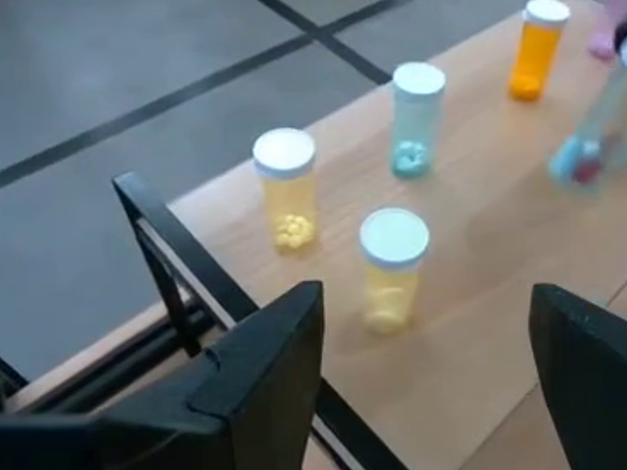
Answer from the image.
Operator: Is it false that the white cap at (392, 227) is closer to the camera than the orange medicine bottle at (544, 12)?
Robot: No.
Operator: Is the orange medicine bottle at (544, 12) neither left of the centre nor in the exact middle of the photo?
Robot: Yes.
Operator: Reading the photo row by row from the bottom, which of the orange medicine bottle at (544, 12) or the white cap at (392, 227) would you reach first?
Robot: The white cap.
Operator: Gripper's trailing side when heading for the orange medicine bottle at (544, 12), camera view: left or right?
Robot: Left.
